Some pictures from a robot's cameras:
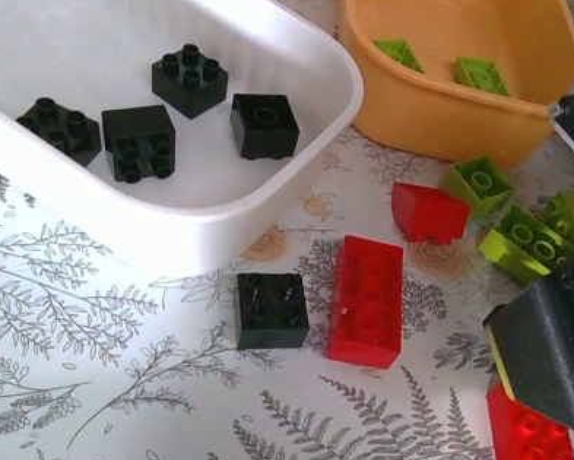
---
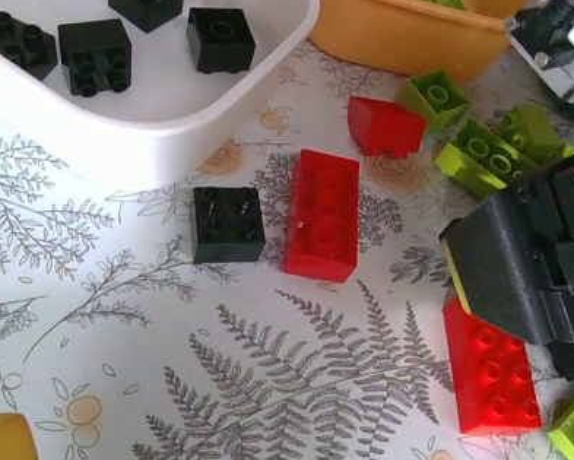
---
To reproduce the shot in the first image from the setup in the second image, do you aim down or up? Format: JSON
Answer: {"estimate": "up"}
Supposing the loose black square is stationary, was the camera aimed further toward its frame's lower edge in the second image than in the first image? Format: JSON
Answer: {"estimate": "yes"}
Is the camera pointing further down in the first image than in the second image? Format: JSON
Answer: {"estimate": "no"}
